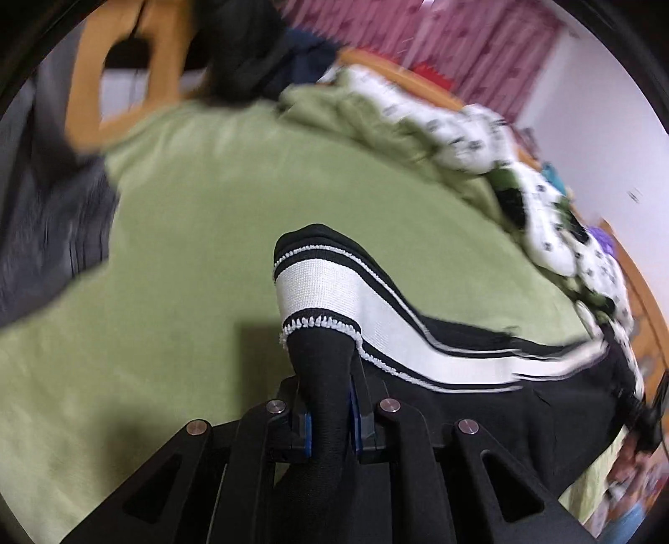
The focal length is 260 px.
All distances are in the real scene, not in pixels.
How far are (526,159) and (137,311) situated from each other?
123.7 centimetres

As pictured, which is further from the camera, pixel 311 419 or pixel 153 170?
pixel 153 170

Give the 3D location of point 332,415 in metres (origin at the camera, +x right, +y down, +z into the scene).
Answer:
(0.001, 0.042, 0.079)

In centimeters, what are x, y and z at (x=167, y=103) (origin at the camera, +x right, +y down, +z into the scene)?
(-36.6, -42.1, 37.3)

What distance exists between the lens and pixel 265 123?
51.1 cm

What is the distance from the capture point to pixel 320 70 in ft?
2.032

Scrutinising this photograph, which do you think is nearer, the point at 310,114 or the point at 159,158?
the point at 159,158

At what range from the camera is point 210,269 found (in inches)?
8.83

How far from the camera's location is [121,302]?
0.552ft

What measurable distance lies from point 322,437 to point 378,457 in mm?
20

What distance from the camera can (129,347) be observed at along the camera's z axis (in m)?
0.152

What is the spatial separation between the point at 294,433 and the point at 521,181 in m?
0.837

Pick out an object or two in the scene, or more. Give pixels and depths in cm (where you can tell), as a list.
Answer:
- pants (334, 288)
- green bed cover (188, 234): 23.9 cm

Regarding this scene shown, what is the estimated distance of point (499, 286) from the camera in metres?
0.408

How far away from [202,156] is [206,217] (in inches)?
6.50

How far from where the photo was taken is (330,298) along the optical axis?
0.113 m

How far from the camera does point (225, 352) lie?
0.183 metres

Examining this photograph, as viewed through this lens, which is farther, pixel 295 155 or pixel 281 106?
pixel 281 106
